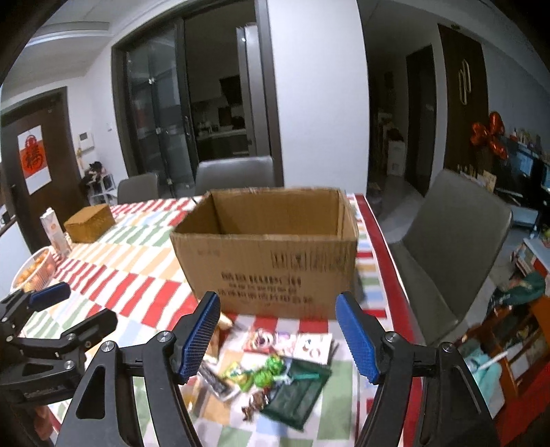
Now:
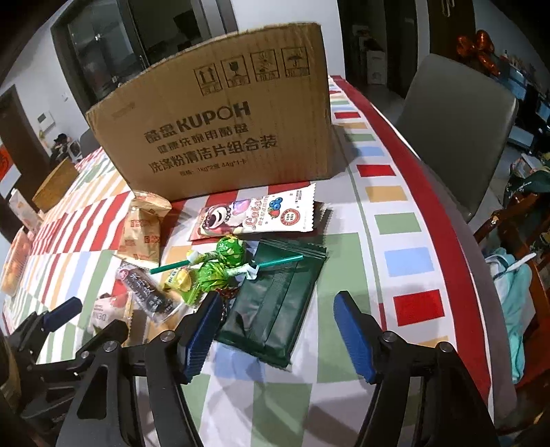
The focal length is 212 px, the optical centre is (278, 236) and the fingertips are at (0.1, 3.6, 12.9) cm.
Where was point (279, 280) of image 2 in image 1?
[303, 385]
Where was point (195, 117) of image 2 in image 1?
[263, 277]
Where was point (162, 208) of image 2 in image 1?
[225, 324]
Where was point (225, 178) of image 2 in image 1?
[270, 310]
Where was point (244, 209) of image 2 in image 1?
[286, 340]
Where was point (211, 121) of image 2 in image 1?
[274, 282]
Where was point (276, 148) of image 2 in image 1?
[311, 304]
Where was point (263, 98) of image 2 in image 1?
[311, 279]
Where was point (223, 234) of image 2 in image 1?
[270, 352]
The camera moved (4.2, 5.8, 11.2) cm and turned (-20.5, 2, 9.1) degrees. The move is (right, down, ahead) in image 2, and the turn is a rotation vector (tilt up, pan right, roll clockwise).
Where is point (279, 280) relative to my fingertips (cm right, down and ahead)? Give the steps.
In image 1: (303, 385)
Lens distortion: too large to triangulate
Estimated depth ≈ 14.0 cm
Right of the camera = (x - centre x) * depth / focal length = (279 - 278) * 14.0 / 212 = 0.1 cm
Down from the camera = (y - centre y) * depth / focal length = (280 - 236) * 14.0 / 212 = 2.9 cm
From the fingertips = (right, down, depth) - fingertips = (0.1, 2.9, 14.0) - (0.1, 3.6, 12.9) = (0.0, -0.7, 1.1) cm
Between the fingers? maybe
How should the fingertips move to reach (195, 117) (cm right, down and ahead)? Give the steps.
In image 1: (263, 277)
Lens distortion: too large to triangulate
Estimated depth ≈ 14.3 cm
Right of the camera ≈ -6.7 cm
Down from the camera ≈ -9.7 cm
From the fingertips = (right, down, depth) - fingertips = (-6.7, -9.7, 14.3) - (0.1, 3.6, 12.9) = (-6.8, -13.3, 1.4) cm
Between the fingers? no
